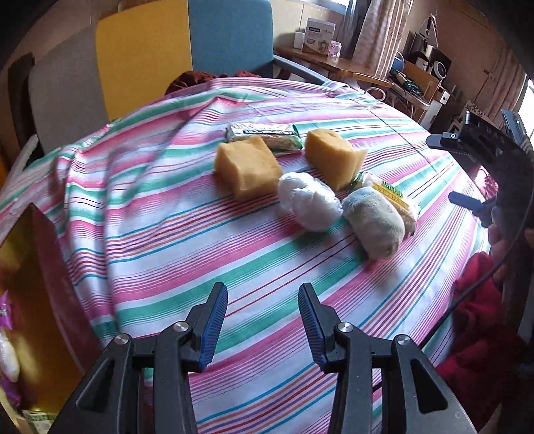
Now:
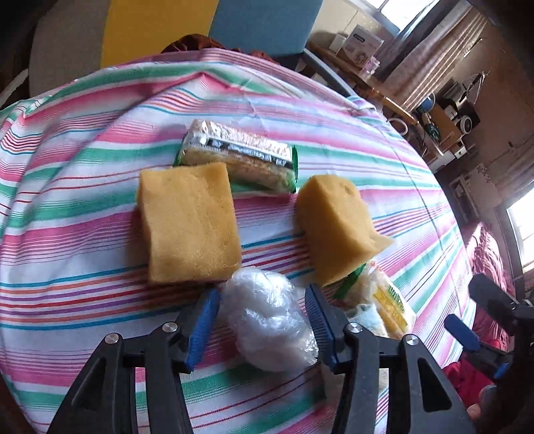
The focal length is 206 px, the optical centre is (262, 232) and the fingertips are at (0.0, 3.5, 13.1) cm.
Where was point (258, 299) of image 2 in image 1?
[298, 182]
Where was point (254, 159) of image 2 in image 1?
[272, 134]
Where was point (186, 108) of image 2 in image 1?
[217, 120]
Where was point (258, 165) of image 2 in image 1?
[276, 137]
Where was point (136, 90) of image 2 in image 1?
[177, 116]
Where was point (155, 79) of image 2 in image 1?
[189, 106]
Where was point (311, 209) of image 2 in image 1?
[313, 149]
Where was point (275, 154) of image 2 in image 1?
[283, 130]
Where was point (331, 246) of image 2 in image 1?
[330, 161]
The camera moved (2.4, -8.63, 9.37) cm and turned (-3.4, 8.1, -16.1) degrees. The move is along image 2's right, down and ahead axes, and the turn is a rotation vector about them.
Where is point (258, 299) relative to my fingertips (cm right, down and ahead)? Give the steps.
In image 1: (298, 182)
Lens distortion: small
Without the rotation = (298, 182) rotated by (3.4, -8.1, 16.1) degrees = (283, 178)
Parallax in y = 178 - 299 = -121 px
Pixels from centre = 178 - 232 = -54 px
Depth = (focal length * move down - pixels from centre * move ahead) / parallax = (206 * (-8.63) - (-54) * 9.37) / (-121) = (-1777.78 - (-505.98)) / (-121) = -1271.8 / (-121) = 10.5 cm
Right of the camera = (x - centre x) * depth / focal length = (258 - 262) * 10.5 / 206 = -0.2 cm
Down from the camera = (y - centre y) * depth / focal length = (299 - 232) * 10.5 / 206 = 3.4 cm
Offset = (right, down, depth) - fingertips = (-0.2, 3.4, 10.5) - (0.0, 3.5, 13.1) = (-0.2, -0.1, -2.6) cm
Between the fingers? yes
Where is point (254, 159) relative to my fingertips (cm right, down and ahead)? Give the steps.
In image 1: (272, 134)
Lens distortion: too large to triangulate
Depth ≈ 16.1 cm
Right of the camera ≈ -0.6 cm
Down from the camera ≈ -6.1 cm
Offset = (right, down, depth) - fingertips = (-0.6, -6.1, 16.1) - (0.0, 3.5, 13.1) = (-0.6, -9.6, 3.0) cm
Between the fingers? no
